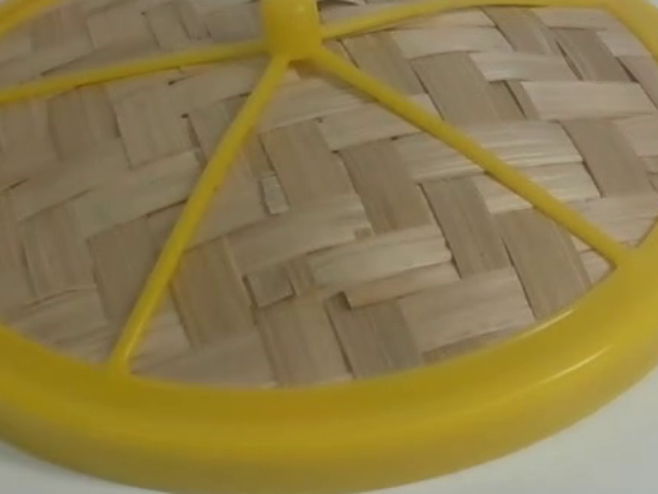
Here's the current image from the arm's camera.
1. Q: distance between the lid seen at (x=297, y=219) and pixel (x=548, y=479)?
8.3 centimeters
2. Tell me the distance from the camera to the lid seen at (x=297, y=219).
31.4 centimeters
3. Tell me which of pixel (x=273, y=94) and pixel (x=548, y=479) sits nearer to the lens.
pixel (x=548, y=479)
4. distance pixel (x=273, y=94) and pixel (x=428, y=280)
7.1 centimeters
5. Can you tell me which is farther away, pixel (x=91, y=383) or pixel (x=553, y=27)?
pixel (x=553, y=27)
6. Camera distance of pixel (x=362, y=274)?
30.2 centimeters
